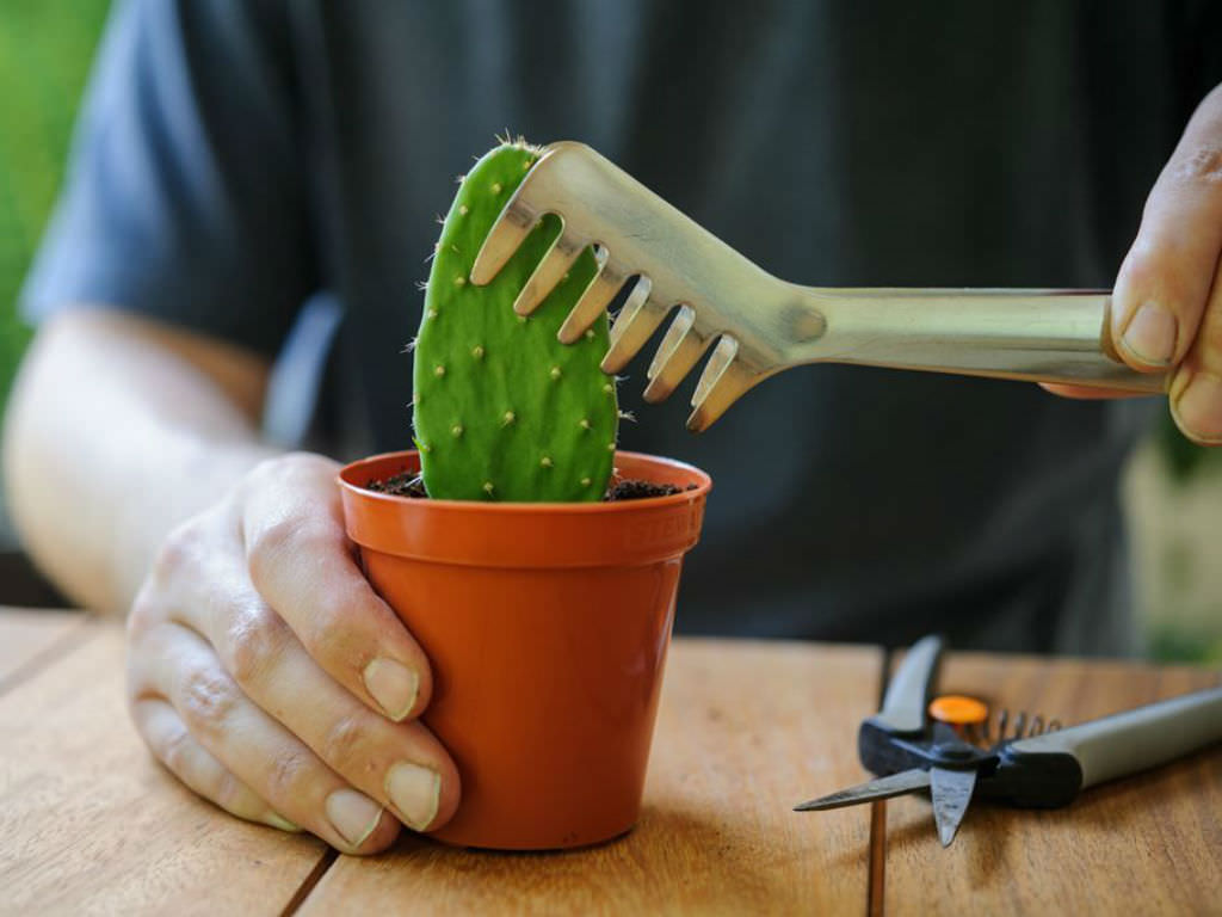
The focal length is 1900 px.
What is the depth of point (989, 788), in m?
0.494
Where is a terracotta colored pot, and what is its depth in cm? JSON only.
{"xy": [535, 640], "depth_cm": 45.3}
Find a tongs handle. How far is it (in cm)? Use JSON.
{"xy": [973, 336], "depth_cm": 45.6}
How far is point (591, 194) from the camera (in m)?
0.452
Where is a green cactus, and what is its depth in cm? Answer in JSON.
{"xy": [508, 363], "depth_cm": 46.6}
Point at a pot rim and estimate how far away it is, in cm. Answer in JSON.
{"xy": [532, 508], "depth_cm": 44.0}
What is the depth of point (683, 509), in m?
0.461
